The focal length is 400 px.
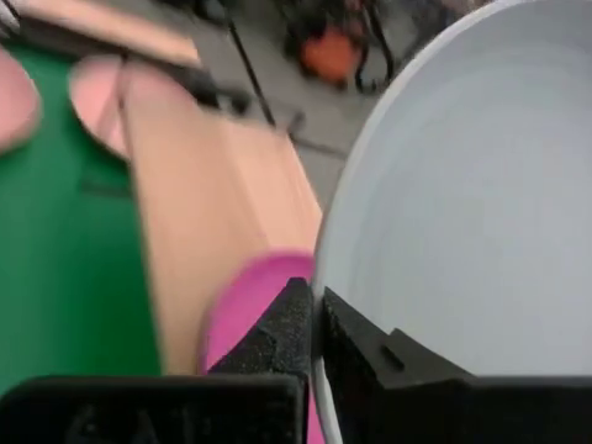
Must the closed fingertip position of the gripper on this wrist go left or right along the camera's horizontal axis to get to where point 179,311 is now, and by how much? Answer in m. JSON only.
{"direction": "left", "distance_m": 0.080}

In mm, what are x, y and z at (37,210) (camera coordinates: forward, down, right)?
(382, -12, -262)

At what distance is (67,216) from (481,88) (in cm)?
40.2

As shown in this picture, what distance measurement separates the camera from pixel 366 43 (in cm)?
303.9

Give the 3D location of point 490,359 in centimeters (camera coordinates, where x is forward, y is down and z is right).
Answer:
(14.5, 4.9, 6.9)

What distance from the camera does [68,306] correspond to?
1.148 ft

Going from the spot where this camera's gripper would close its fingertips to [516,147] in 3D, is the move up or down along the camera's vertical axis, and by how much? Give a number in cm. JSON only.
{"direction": "up", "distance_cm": 4.5}

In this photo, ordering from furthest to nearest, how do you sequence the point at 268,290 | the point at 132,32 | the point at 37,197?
the point at 132,32
the point at 37,197
the point at 268,290

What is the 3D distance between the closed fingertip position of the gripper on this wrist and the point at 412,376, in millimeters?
54

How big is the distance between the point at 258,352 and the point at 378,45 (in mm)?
3386

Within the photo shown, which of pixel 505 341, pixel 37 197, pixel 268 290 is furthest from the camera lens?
pixel 37 197

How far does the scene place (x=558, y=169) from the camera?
0.148m

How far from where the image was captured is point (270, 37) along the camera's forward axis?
3054mm

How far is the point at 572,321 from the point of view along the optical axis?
0.155 meters

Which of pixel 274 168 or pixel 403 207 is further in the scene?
pixel 274 168

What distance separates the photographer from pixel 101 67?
51.8 centimetres

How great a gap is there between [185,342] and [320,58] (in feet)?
10.104

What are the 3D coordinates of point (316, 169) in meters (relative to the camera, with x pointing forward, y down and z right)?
(2.282, -0.299, 0.111)

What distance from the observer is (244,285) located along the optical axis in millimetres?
265

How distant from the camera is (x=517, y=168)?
0.143 meters

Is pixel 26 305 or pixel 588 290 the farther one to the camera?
pixel 26 305

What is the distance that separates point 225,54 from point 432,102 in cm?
261.5

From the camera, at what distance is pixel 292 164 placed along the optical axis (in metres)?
0.446

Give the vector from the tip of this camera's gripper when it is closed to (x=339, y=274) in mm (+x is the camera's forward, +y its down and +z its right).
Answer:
(12, -3, 10)

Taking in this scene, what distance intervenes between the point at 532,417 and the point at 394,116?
95 mm

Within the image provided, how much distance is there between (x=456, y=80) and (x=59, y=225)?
394 millimetres

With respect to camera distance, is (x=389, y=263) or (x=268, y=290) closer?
(x=389, y=263)
